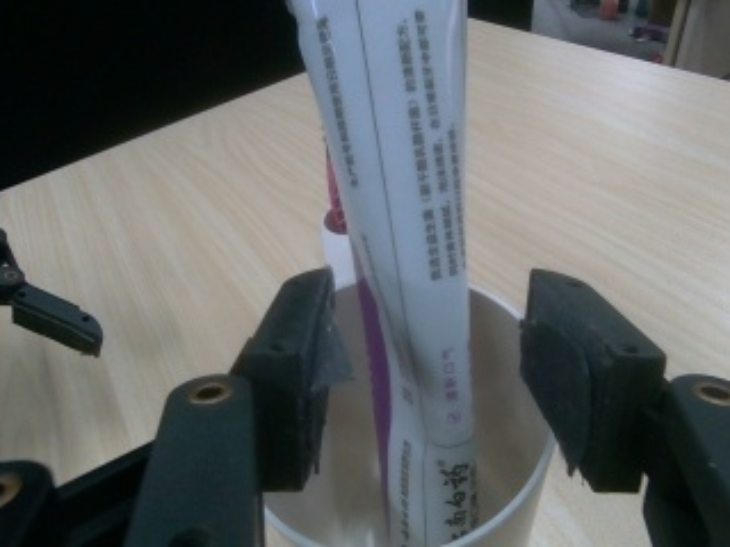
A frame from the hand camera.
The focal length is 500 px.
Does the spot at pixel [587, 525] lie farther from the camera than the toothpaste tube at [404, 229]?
Yes.

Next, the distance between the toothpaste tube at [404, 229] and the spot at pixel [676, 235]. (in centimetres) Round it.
24 cm.

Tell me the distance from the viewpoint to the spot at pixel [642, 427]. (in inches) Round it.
3 in.

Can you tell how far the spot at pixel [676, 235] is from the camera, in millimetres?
271 mm.

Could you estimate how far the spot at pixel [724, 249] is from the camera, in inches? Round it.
10 in.

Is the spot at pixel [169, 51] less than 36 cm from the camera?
No.

